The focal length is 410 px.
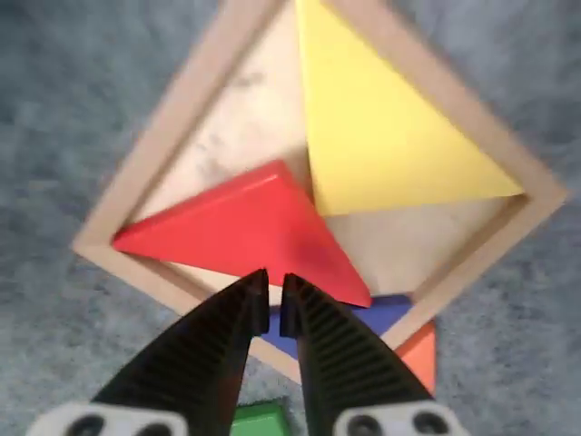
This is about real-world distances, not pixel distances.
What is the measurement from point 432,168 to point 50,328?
0.163 meters

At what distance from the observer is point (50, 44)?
126mm

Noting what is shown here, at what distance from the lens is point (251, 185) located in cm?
13.5

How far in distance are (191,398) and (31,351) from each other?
13.4 cm

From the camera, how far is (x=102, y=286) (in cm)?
16.2

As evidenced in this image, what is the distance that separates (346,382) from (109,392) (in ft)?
0.152

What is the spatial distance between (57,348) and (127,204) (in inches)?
3.14

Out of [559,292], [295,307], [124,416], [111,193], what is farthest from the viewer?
[559,292]

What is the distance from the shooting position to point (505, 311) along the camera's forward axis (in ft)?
0.558

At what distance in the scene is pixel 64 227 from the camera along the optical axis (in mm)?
151

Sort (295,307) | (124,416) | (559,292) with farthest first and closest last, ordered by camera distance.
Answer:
(559,292), (295,307), (124,416)

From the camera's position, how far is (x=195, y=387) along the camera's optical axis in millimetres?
82

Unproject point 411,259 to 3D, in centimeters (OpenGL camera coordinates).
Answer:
(4.4, -1.6, -15.9)

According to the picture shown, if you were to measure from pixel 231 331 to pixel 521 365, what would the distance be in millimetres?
146

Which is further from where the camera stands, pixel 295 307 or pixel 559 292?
pixel 559 292

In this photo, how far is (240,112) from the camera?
13.2cm

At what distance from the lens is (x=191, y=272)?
0.159 metres

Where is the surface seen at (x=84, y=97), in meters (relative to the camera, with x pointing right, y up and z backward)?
(-0.069, 0.039, -0.133)

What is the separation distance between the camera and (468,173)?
139 mm

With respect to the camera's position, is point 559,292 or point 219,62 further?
point 559,292

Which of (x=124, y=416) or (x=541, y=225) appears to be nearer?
(x=124, y=416)

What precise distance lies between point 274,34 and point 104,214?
8.3cm

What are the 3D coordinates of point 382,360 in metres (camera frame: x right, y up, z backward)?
(0.018, -0.031, -0.090)
